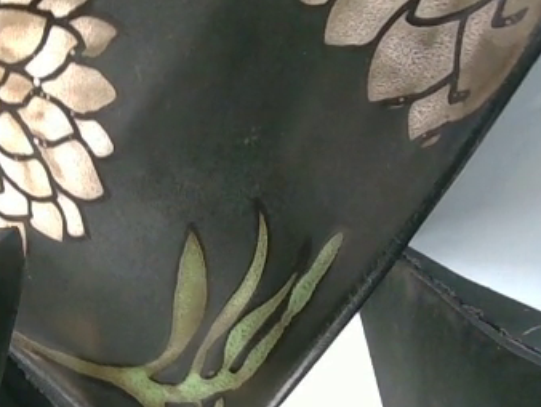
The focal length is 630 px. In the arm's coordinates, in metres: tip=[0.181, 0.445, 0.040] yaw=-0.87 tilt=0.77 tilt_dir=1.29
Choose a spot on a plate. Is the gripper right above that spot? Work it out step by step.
Plate: at (202, 68)
Where the gripper would land: (227, 212)
Gap right in the image ≈ -0.007 m
Gap up in the image ≈ 0.037 m
Image right, in the arm's axes = (cos(yaw), sin(yaw)) = (cos(-0.87), sin(-0.87)) = (0.645, -0.764)
Image up, in the arm's axes = (-sin(yaw), cos(yaw)) = (0.764, 0.645)
Move = gap right × image right + gap up × image up = -0.007 × (0.645, -0.764) + 0.037 × (0.764, 0.645) = (0.024, 0.029) m
Goal = tip + move = (0.181, 0.445) + (0.024, 0.029) = (0.205, 0.474) m
Distance to move = √(0.024² + 0.029²) = 0.038 m
Lined up (within 0.02 m)? 0.038 ≥ 0.02, so no
